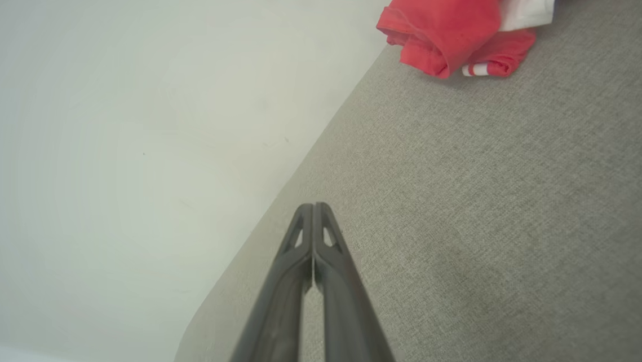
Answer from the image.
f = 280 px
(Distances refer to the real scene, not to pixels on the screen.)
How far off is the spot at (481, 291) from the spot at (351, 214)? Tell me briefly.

Close to 14.3cm.

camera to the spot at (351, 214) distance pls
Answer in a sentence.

It's roughly 27.4cm from the lens.

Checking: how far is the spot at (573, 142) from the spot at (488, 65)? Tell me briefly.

Roughly 8.5cm.

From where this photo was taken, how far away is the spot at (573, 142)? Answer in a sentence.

I'd say 14.5cm.

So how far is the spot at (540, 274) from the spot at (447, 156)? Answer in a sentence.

It's about 10.6cm.

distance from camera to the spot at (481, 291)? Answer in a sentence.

It's 14.6cm away.

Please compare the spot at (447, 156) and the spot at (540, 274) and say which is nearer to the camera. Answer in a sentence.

The spot at (540, 274) is in front.

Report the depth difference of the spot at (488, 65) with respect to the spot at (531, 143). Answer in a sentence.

Depth difference is 3.8cm.

